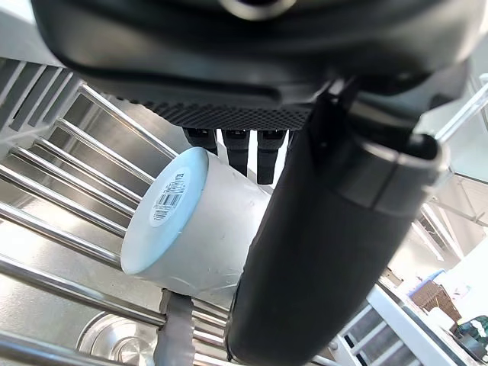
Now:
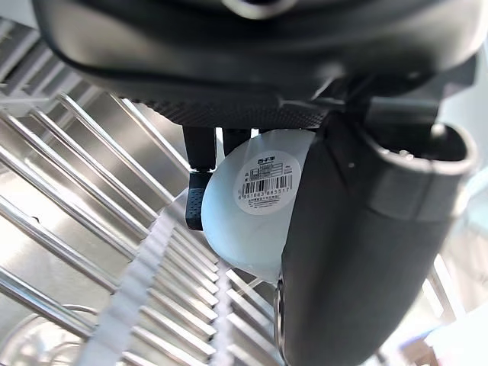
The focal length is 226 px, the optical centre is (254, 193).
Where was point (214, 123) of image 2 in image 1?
on the gripper
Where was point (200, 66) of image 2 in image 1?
on the gripper
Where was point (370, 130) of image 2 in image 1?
on the gripper
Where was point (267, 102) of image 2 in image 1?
on the gripper
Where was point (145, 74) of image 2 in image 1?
on the gripper
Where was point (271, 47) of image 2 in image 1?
on the gripper
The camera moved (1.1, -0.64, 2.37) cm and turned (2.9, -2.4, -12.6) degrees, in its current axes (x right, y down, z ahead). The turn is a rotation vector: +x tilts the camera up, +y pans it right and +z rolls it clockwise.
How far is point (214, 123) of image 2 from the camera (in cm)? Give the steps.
Match in image 1: it moves with the camera, so can't triangulate
Depth ~ 7.8 cm
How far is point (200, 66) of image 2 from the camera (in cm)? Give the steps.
Match in image 1: it moves with the camera, so can't triangulate
Depth ~ 4.3 cm
